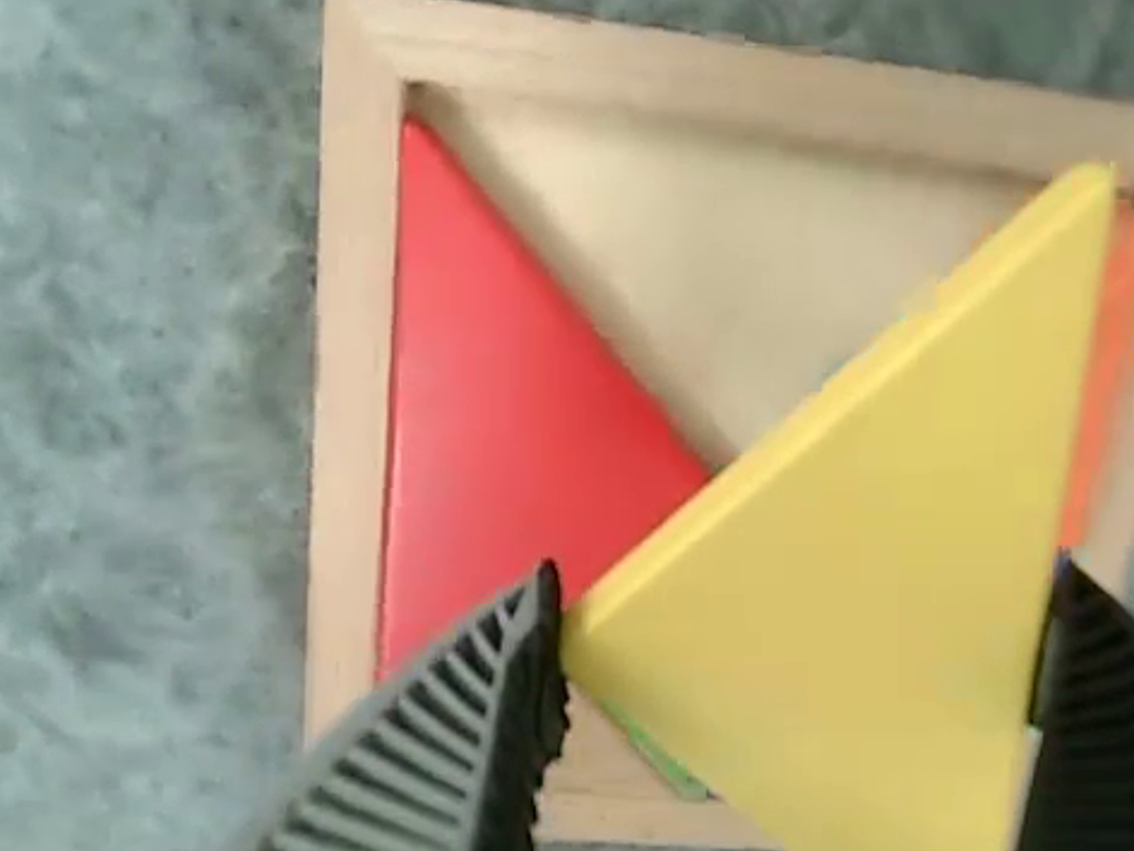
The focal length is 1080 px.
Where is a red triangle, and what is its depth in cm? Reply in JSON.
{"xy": [532, 455], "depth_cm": 15.2}
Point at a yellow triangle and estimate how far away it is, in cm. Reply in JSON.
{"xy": [820, 631], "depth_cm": 10.8}
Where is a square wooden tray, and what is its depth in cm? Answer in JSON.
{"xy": [741, 205], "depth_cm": 15.0}
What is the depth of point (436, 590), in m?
0.158
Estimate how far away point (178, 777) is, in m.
0.174
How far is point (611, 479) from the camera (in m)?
0.154
